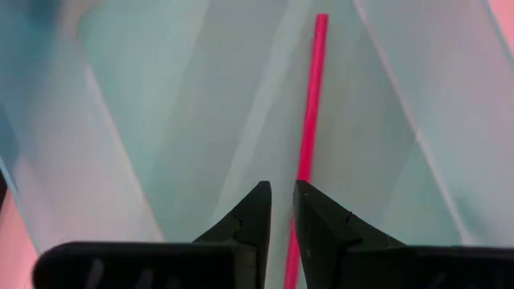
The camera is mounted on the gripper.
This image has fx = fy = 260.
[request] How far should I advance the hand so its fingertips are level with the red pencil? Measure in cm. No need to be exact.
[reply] 7cm
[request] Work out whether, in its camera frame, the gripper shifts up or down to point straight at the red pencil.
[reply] up
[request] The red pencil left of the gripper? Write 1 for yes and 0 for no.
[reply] 0
